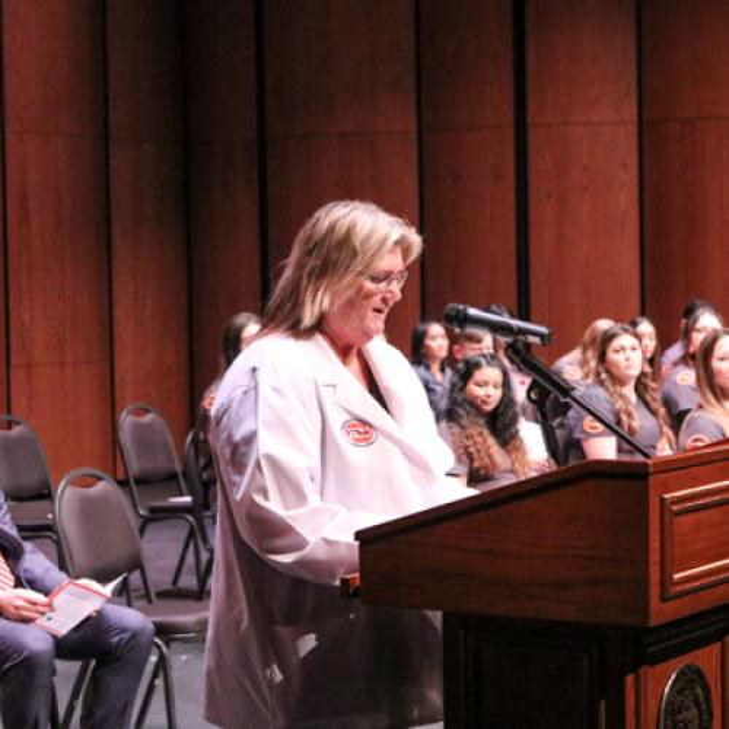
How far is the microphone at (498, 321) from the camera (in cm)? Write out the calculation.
Opposite edges: (443, 313), (552, 335)
Real size parallel to the image plane: about 22.7 cm
Apparent size = sqrt((552 - 443)^2 + (335 - 313)^2) = 111 px
Focal length: about 2500 px
Distance = focal length * real size / apparent size = 2500 * 22.7 / 111 = 511.3 cm
